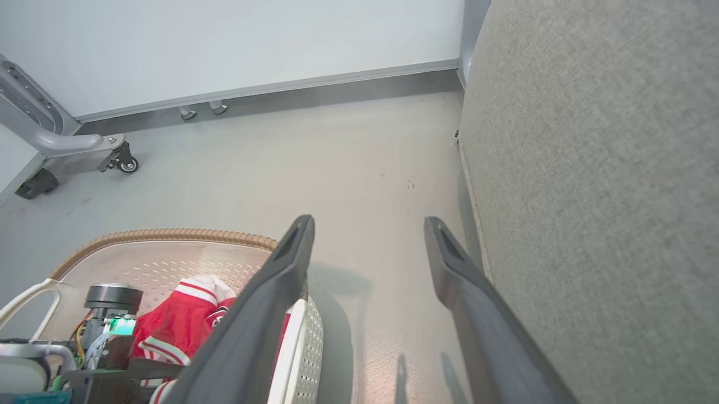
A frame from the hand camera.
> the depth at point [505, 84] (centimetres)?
19.2 centimetres
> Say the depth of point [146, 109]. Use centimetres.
63.9 centimetres
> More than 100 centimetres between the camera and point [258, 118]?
no
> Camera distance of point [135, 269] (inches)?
12.7 inches
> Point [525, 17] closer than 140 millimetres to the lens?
no
